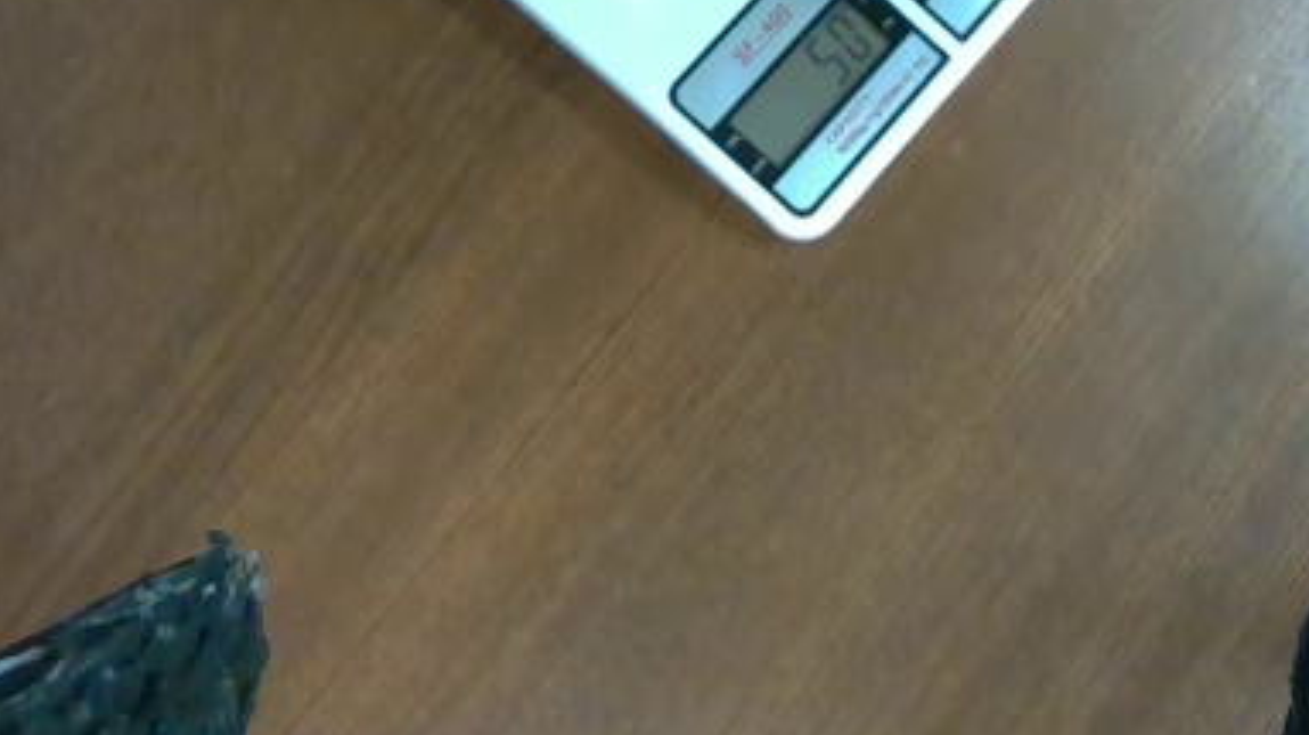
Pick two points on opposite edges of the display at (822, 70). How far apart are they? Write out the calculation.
Real span ≈ 5.1 cm
Edges: (752, 146), (866, 23)
Span in pixels = √((866 − 752)² + (146 − 23)²) = 168 px
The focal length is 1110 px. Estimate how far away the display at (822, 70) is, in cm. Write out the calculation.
Depth = focal length × real span ÷ span in pixels = 1110 × 5.1 ÷ 168 = 33.7 cm
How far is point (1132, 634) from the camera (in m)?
0.33
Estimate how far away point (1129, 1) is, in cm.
35.9
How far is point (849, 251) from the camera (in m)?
0.34
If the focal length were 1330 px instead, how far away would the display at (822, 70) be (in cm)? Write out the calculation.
Depth = focal length × real span ÷ span in pixels = 1330 × 5.1 ÷ 168 = 40.4 cm
